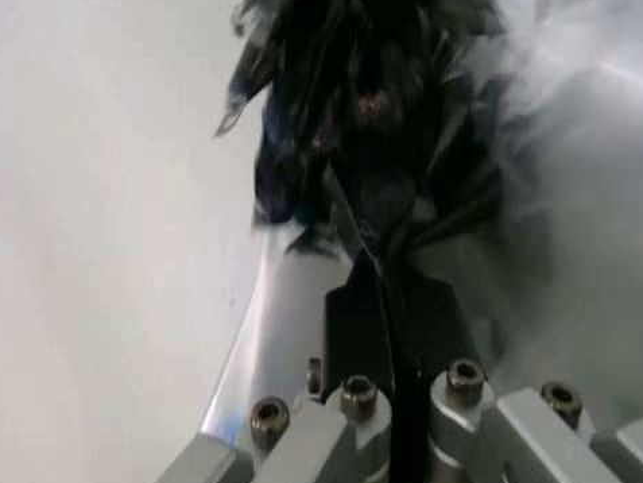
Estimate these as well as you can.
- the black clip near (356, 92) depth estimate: 12 cm
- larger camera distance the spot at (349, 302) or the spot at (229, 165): The spot at (229, 165)
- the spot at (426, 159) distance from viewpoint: 12 cm
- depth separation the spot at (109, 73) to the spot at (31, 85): 4 cm
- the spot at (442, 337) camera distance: 10 cm
